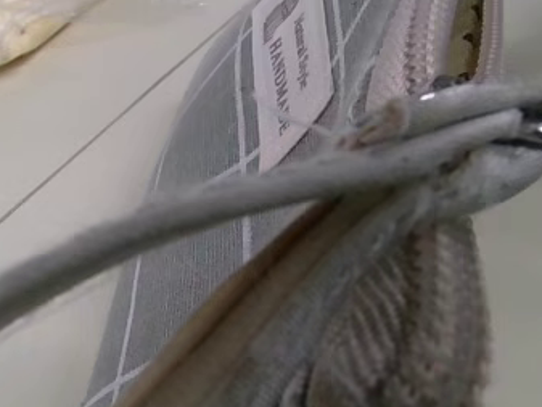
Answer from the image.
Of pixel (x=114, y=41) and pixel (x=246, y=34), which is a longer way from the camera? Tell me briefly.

Pixel (x=114, y=41) is further.

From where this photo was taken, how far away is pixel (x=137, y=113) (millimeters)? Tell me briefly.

Maybe 265 mm.

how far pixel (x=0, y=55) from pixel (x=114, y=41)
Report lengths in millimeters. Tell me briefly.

61 mm

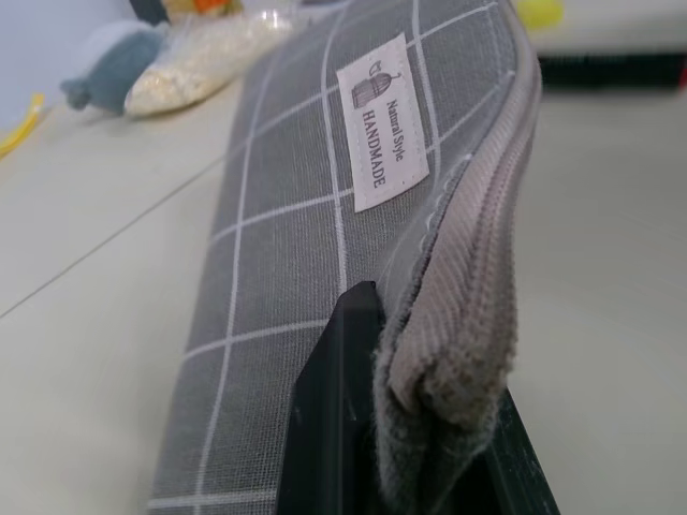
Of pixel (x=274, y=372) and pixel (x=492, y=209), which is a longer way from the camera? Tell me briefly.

Pixel (x=274, y=372) is further.

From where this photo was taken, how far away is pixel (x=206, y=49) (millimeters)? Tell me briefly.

Maybe 367 mm.

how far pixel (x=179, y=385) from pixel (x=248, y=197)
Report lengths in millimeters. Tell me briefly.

68 mm

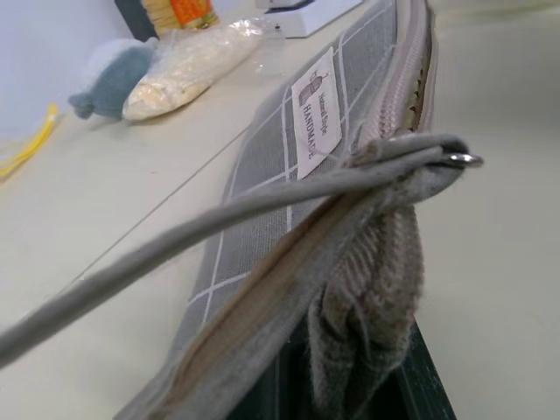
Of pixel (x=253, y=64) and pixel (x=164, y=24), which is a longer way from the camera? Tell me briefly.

Pixel (x=164, y=24) is further.

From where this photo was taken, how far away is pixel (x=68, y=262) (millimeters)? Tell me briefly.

Maybe 214 mm.

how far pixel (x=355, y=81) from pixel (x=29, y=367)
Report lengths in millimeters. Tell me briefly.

181 mm

